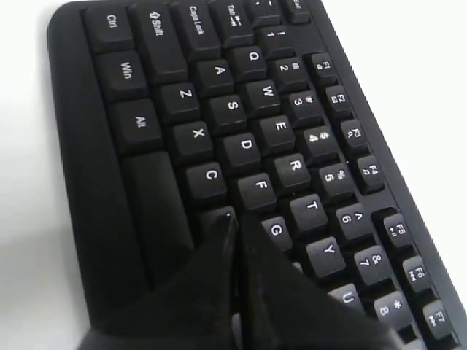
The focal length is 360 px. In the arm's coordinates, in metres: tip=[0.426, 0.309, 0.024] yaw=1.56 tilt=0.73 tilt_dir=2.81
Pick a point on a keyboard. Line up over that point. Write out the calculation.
Keyboard: pixel (203, 111)
Where the gripper would land: (223, 263)
Error right in the image ~ -0.010 m
Error up in the image ~ 0.065 m
Image right, in the arm's axes = (cos(yaw), sin(yaw)) = (cos(1.56), sin(1.56)) = (0.011, 1.000)
Image up, in the arm's axes = (-sin(yaw), cos(yaw)) = (-1.000, 0.011)
Move = error right * image right + error up * image up = -0.010 * (0.011, 1.000) + 0.065 * (-1.000, 0.011) = (-0.065, -0.009) m
Goal = tip + move = (0.426, 0.309) + (-0.065, -0.009) = (0.361, 0.300) m
Length of the move = sqrt((-0.065)**2 + (-0.009)**2) = 0.066 m
Lined up to begin with (within 0.02 m)? 0.066 >= 0.02, so no
